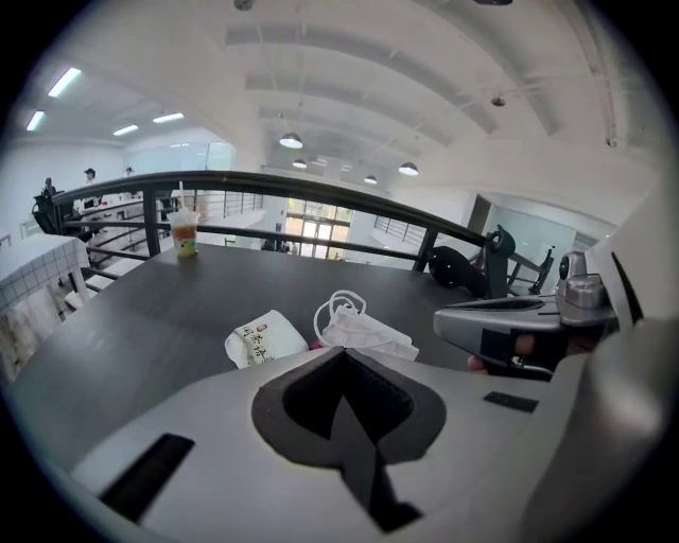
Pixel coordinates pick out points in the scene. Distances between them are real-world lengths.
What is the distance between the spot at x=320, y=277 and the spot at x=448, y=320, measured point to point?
approx. 357 mm
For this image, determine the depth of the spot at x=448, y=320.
approx. 123 mm
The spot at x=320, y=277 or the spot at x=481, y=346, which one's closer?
the spot at x=481, y=346
